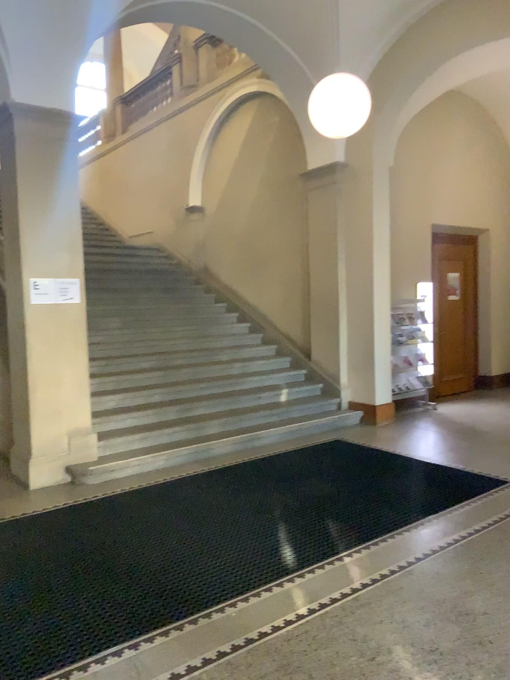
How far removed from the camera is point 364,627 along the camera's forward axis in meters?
2.70

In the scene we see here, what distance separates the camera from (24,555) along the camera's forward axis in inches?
139

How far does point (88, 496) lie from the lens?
15.1 ft

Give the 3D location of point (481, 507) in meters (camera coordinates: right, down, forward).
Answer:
(1.65, 1.27, 4.11)

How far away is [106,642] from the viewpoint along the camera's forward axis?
2.60 metres

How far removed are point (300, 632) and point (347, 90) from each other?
3896 mm

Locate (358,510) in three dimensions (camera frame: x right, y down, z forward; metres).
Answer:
(0.77, 1.30, 4.14)

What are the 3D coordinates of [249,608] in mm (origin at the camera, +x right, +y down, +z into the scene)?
(-21, 1408, 2887)

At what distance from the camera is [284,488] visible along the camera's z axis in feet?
15.4

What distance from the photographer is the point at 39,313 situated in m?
4.97

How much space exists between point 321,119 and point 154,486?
3.38 m

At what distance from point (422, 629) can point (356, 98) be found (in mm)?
3802

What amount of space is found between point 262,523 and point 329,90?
11.1 ft

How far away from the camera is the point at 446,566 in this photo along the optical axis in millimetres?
3270

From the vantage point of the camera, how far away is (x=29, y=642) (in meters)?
2.60

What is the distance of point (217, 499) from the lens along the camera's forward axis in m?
4.47

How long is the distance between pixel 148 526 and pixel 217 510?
542mm
